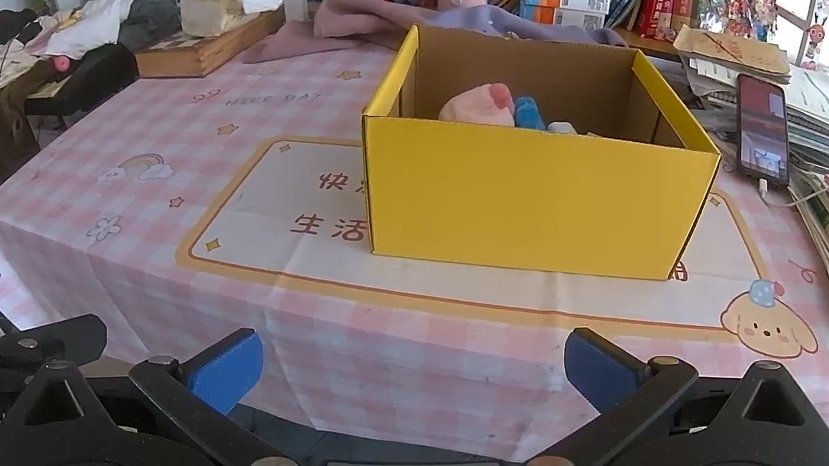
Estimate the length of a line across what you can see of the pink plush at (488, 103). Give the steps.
True span ≈ 5.8 cm
Opposite edges: (449, 100), (514, 106)
Apparent span = √((514 − 449)² + (106 − 100)²) = 65 px
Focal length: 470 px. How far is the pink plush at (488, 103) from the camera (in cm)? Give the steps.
Depth = focal length × true span / apparent span = 470 × 5.8 / 65 = 41.9 cm
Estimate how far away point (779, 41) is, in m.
0.636
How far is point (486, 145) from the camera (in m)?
0.285
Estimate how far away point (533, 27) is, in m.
0.662
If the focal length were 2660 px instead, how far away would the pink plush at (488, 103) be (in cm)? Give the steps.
Depth = focal length × true span / apparent span = 2660 × 5.8 / 65 = 237.4 cm
